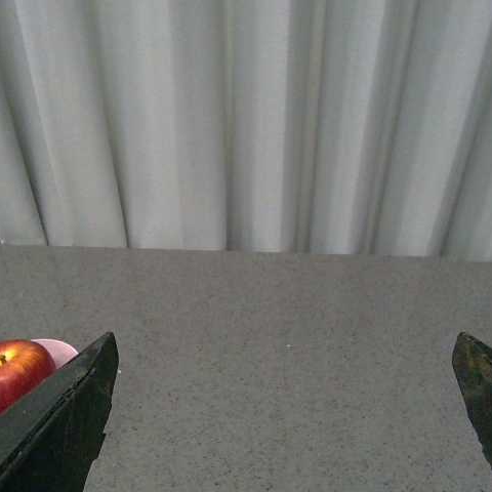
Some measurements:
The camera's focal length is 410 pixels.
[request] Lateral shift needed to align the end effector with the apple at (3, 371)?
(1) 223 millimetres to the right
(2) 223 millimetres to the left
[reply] 2
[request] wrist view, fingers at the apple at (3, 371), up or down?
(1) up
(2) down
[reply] 2
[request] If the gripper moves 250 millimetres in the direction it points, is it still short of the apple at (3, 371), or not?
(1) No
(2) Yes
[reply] 1
